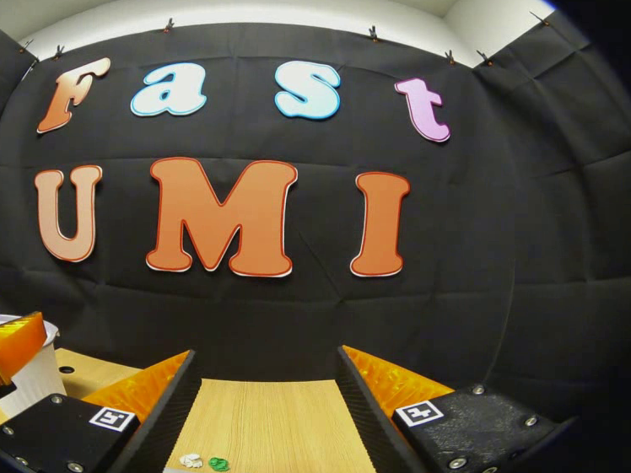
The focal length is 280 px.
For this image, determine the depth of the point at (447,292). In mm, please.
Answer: Its depth is about 711 millimeters.
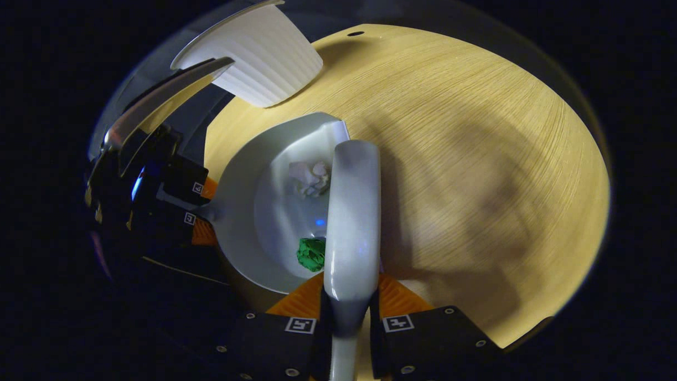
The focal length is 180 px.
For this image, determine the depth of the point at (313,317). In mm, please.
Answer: Its depth is about 65 millimeters.
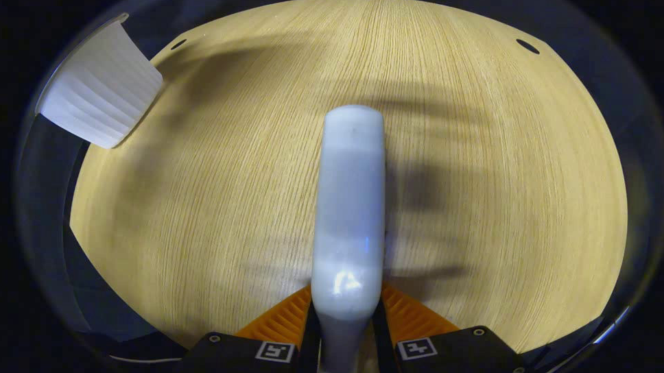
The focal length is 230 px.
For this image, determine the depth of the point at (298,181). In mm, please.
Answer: Its depth is about 158 millimeters.
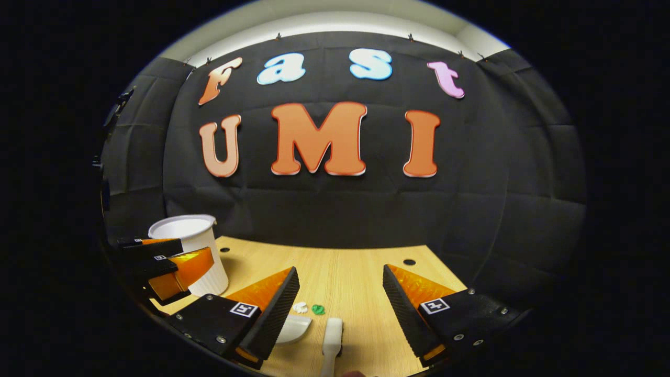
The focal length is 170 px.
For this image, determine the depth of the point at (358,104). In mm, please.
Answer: Its depth is about 518 millimeters.
